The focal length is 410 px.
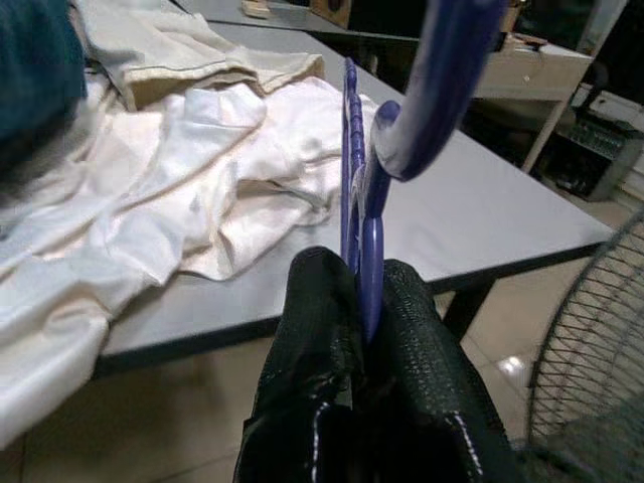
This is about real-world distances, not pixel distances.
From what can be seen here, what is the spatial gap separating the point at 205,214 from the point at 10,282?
9.6 cm

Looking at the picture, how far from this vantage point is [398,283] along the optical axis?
0.075 meters

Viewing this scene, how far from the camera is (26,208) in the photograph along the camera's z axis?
215mm

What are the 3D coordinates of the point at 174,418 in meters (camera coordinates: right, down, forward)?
(-0.322, 0.381, 0.856)

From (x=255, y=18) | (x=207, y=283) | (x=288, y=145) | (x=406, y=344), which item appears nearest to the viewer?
(x=406, y=344)

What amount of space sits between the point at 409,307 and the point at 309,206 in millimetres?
214

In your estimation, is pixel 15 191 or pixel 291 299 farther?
pixel 15 191

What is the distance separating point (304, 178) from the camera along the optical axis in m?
0.281

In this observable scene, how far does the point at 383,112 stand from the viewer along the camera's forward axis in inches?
2.41

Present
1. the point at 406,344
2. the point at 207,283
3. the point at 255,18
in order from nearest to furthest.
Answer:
the point at 406,344, the point at 207,283, the point at 255,18

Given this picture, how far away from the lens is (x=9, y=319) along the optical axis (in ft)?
0.493

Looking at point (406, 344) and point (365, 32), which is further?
point (365, 32)

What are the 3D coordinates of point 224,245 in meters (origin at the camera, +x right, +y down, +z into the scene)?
(-0.058, 0.003, 0.234)

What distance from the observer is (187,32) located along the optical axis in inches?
16.30

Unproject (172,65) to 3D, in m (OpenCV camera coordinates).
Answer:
(-0.117, -0.133, 0.306)

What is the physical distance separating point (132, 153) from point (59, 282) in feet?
0.400

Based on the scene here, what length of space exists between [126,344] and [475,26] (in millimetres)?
187

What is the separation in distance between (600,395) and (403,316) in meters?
0.318

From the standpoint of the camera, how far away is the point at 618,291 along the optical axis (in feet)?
0.963

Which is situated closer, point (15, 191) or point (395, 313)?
point (395, 313)

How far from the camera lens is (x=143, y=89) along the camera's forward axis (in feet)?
0.964

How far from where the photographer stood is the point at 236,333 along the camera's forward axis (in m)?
0.204
